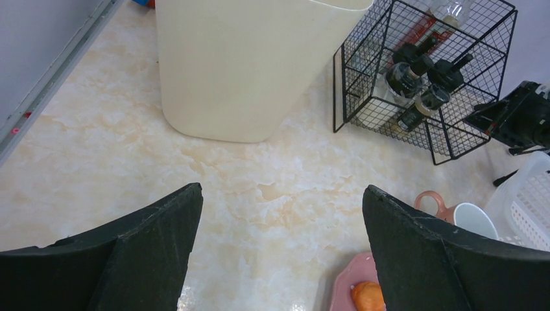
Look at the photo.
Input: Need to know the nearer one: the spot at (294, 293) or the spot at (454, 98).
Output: The spot at (294, 293)
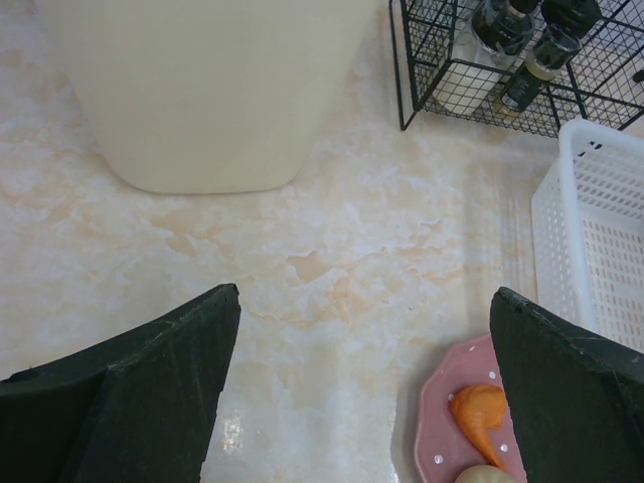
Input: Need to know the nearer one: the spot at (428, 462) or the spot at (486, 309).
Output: The spot at (428, 462)
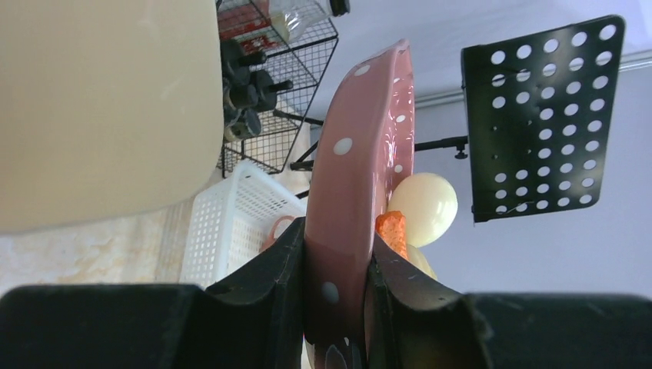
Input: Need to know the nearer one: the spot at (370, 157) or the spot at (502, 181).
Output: The spot at (370, 157)
